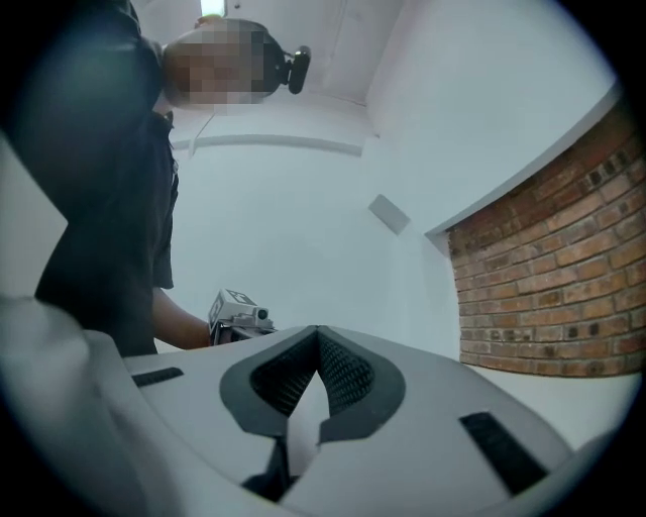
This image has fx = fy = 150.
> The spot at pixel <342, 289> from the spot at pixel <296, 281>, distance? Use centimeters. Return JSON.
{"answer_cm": 21.5}
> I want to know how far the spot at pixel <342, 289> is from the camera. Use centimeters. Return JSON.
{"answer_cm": 68.9}
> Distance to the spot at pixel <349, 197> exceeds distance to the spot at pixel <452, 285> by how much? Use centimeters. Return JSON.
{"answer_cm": 24.4}
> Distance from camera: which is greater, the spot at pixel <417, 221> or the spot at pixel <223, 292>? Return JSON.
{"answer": "spot at pixel <417, 221>"}
